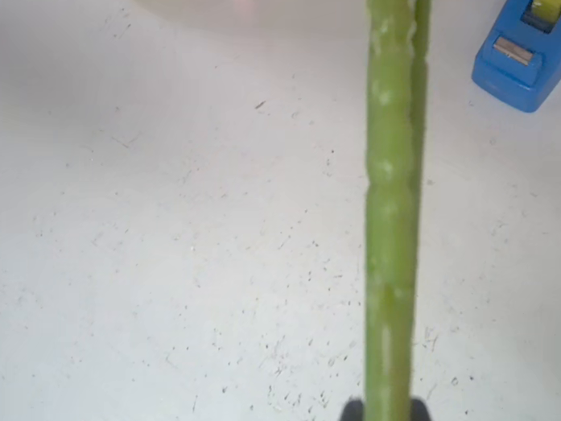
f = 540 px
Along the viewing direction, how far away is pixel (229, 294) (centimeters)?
36.5 cm from the camera.
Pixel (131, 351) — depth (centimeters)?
That's 37.3 cm.
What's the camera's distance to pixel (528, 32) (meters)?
Estimated at 0.326 m.
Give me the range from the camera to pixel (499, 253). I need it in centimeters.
About 32.3 cm from the camera.
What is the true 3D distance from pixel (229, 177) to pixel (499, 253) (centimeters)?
I'd say 18.8 cm.
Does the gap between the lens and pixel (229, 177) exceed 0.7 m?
No
